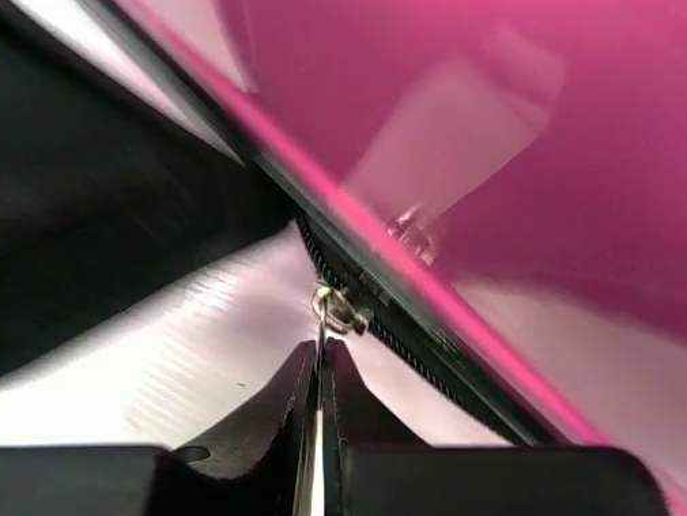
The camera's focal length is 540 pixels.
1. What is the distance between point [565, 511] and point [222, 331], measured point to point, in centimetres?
Best guess: 21.8 centimetres.
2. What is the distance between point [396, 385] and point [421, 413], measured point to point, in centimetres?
Best guess: 1.5 centimetres.
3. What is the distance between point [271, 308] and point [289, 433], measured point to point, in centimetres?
Best guess: 14.5 centimetres.
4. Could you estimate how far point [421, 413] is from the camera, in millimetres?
That's 218 millimetres.
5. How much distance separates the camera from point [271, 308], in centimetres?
I'd estimate 23.8 centimetres.
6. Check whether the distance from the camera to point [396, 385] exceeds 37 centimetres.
No.
